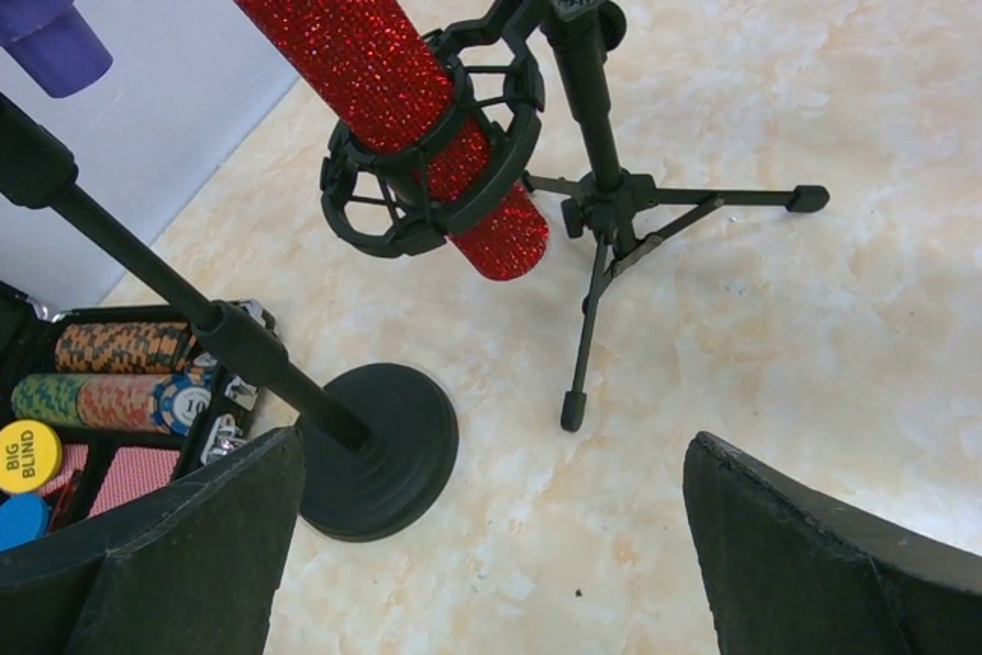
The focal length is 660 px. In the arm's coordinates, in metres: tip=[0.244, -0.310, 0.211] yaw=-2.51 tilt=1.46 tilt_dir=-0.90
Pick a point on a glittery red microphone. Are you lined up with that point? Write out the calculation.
Glittery red microphone: pixel (349, 41)
Where the gripper would land if lowered straight down: (632, 622)
Offset right in the picture ≈ -0.032 m
Offset up in the picture ≈ 0.126 m
Picture right, in the arm's axes = (cos(yaw), sin(yaw)) = (cos(-2.51), sin(-2.51)) = (-0.807, -0.590)
Picture up, in the arm's axes = (-sin(yaw), cos(yaw)) = (0.590, -0.807)
Move = offset right · picture right + offset up · picture up = -0.032 · (-0.807, -0.590) + 0.126 · (0.590, -0.807) = (0.100, -0.083) m
New position = tip + move = (0.244, -0.310) + (0.100, -0.083) = (0.344, -0.393) m
Length of the move = √(0.100² + (-0.083)²) = 0.130 m
Lined up (within 0.02 m)? 0.130 ≥ 0.02, so no
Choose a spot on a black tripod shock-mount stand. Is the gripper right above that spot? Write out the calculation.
Black tripod shock-mount stand: pixel (420, 213)
Where the gripper would land if lowered straight down: (632, 622)
Offset right in the picture ≈ -0.036 m
Offset up in the picture ≈ 0.113 m
Picture right, in the arm's axes = (cos(yaw), sin(yaw)) = (cos(-2.51), sin(-2.51)) = (-0.807, -0.590)
Picture up, in the arm's axes = (-sin(yaw), cos(yaw)) = (0.590, -0.807)
Move = offset right · picture right + offset up · picture up = -0.036 · (-0.807, -0.590) + 0.113 · (0.590, -0.807) = (0.096, -0.070) m
New position = tip + move = (0.244, -0.310) + (0.096, -0.070) = (0.340, -0.380) m
Length of the move = √(0.096² + (-0.070)²) = 0.119 m
Lined up (within 0.02 m)? 0.119 ≥ 0.02, so no
